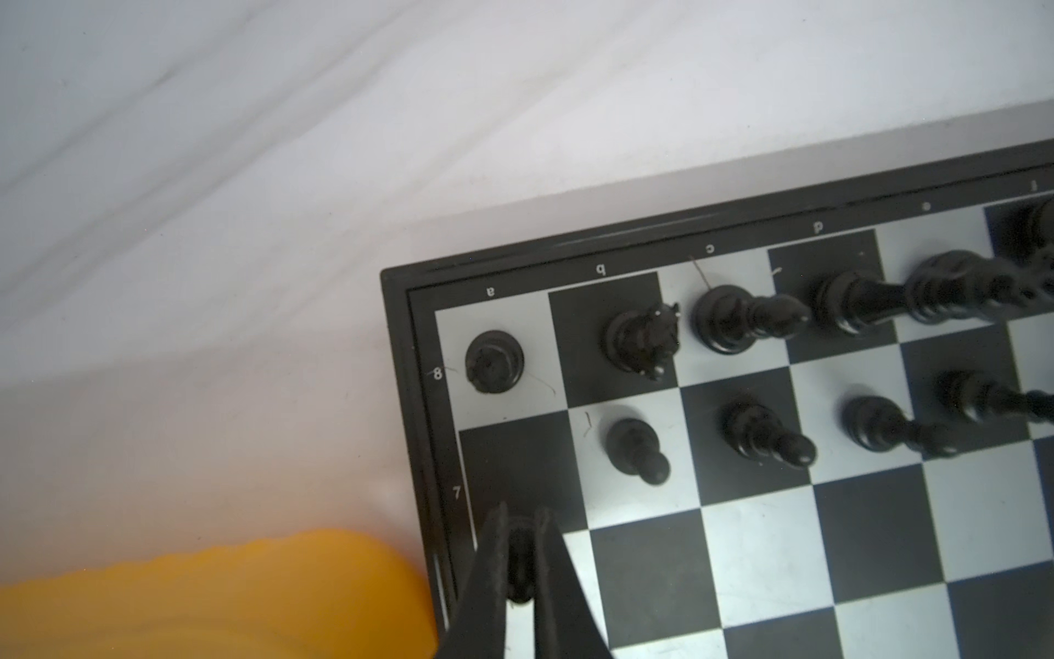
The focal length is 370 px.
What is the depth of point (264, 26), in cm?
14.0
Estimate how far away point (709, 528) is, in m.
0.116
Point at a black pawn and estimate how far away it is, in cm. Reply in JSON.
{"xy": [520, 561], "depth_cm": 8.4}
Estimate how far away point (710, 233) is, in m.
0.118
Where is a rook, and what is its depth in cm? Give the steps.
Position in the image: (492, 363)
Edges: (465, 361), (524, 361)
Size in the image = 524 - 465 = 59 px
Actual size: about 1.8 cm
Distance from the camera = focal length * actual size / size in the image = 370 * 1.8 / 59 = 11.3 cm
